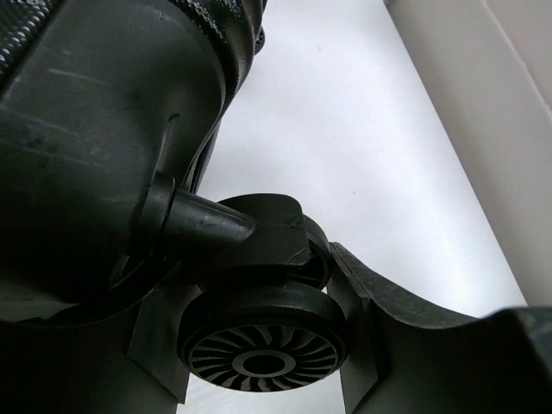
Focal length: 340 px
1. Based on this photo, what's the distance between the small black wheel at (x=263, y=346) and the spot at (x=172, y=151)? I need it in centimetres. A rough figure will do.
7
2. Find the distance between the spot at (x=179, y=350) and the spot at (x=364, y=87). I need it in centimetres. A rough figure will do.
54
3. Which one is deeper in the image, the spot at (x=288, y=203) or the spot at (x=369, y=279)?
spot at (x=288, y=203)
